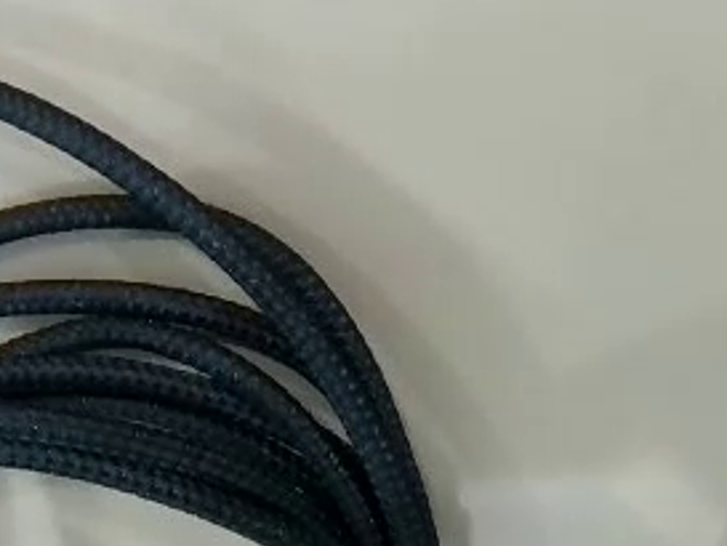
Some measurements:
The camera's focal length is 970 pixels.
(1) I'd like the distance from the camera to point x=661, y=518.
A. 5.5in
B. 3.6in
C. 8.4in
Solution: A.
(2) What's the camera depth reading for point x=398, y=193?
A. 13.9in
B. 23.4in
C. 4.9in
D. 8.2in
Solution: C.
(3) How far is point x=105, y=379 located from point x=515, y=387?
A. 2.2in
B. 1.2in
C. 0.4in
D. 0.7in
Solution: A.
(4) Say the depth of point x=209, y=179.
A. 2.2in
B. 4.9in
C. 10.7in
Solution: B.
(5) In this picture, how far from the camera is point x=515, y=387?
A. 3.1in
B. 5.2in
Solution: B.
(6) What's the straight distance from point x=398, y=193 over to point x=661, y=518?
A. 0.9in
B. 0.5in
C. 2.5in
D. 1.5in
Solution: C.
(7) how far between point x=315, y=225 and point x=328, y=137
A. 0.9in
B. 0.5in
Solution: B.
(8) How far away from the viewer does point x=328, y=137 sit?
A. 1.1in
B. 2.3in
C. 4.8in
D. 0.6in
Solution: C.
